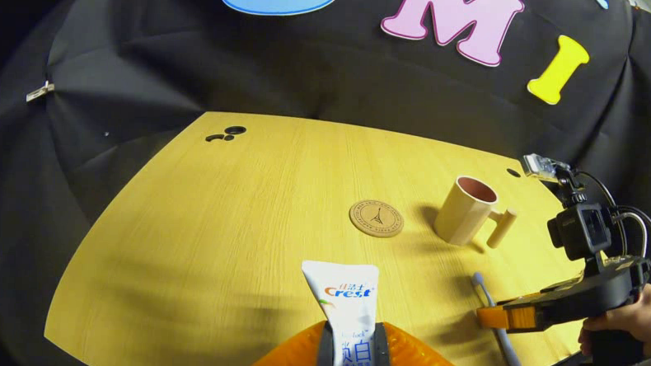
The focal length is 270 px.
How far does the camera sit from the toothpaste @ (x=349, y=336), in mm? 111 mm
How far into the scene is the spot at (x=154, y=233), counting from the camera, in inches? 12.3 in
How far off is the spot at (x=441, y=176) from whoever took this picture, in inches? 22.7 in
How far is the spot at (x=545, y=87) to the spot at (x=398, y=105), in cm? 52.0 cm
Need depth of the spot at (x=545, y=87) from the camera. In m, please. 0.583 m
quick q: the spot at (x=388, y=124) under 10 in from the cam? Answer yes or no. no
